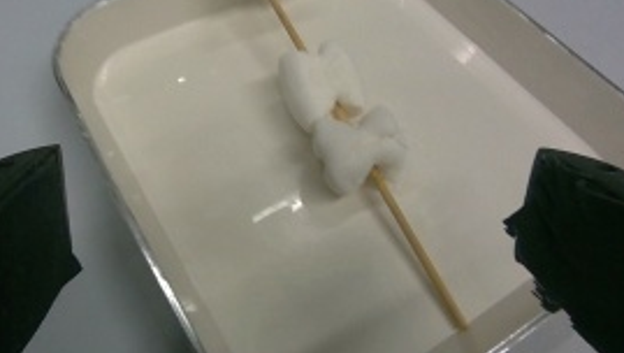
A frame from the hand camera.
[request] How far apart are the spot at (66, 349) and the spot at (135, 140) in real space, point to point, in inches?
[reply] 2.5
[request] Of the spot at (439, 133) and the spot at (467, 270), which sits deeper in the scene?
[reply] spot at (439, 133)
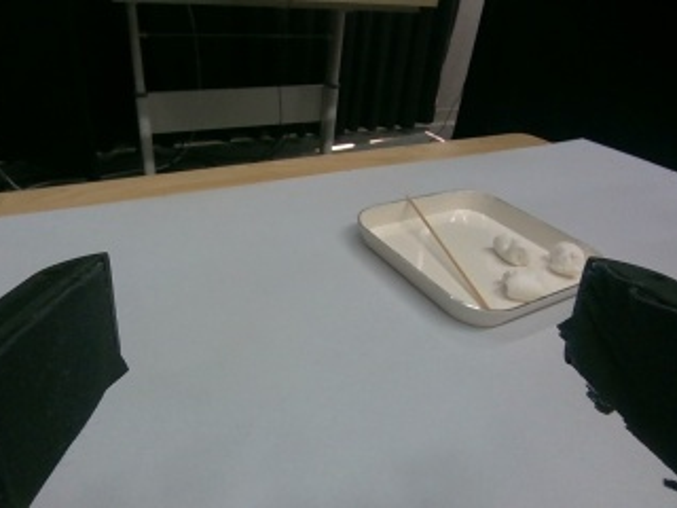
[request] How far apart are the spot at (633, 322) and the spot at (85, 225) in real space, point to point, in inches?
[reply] 15.0
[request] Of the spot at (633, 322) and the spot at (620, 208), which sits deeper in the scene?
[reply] spot at (620, 208)
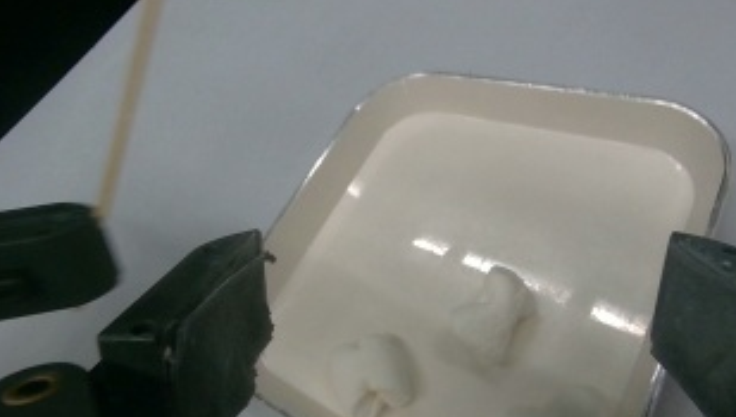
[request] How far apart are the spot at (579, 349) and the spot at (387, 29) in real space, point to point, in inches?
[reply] 8.3
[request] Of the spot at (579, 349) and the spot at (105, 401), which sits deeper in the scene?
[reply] spot at (579, 349)
